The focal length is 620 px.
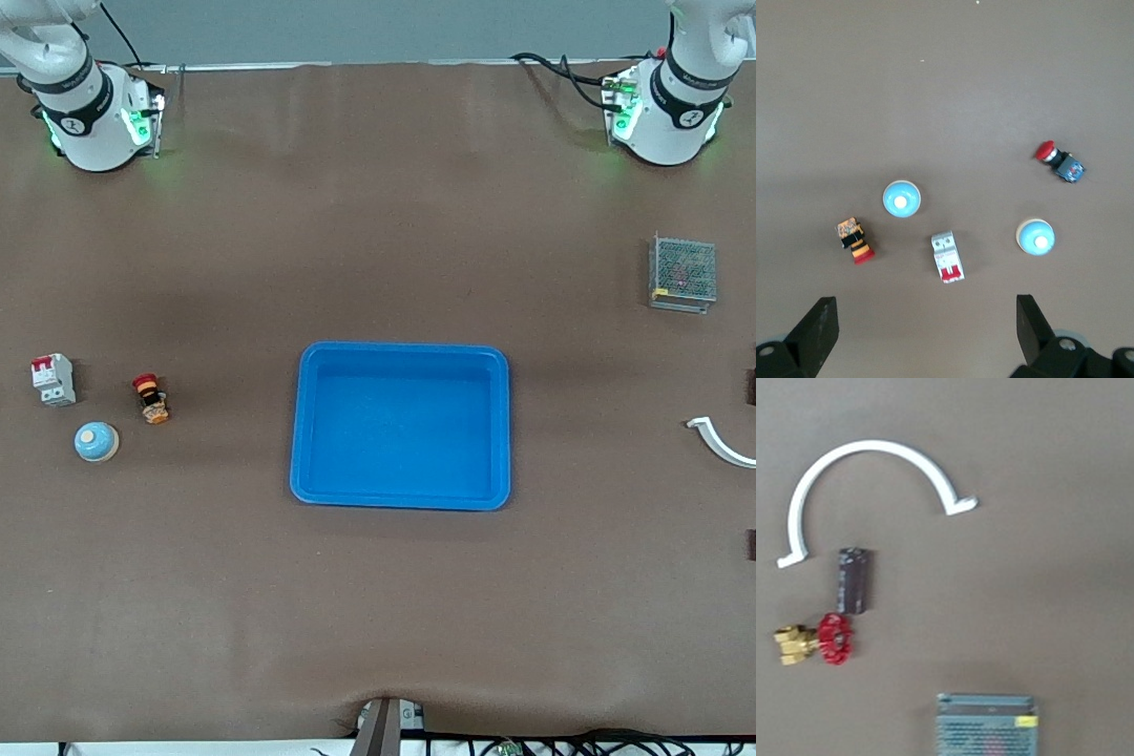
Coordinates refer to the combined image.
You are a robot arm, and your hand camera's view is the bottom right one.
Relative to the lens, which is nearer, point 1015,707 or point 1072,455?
point 1072,455

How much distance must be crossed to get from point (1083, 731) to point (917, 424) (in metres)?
0.360

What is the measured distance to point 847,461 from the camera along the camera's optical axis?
0.598m

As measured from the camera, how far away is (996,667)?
0.641 metres

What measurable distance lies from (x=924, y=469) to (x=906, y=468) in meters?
0.029

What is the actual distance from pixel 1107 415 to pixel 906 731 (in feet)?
1.247

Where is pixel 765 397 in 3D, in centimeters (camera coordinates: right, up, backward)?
(-17.2, 16.1, -58.6)

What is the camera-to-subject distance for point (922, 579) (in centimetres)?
62.2

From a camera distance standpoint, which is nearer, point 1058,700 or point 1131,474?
point 1131,474

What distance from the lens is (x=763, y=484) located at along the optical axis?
0.604 metres

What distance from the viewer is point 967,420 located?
58.8cm

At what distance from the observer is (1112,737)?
0.656 metres

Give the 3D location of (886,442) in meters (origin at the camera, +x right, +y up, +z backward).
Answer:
(-0.055, 0.115, -0.573)

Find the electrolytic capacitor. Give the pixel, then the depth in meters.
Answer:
[854,579], 0.597 meters

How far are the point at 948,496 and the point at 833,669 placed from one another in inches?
8.61

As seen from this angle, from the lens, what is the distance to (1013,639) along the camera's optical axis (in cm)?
63.4

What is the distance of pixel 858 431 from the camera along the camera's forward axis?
1.941 feet
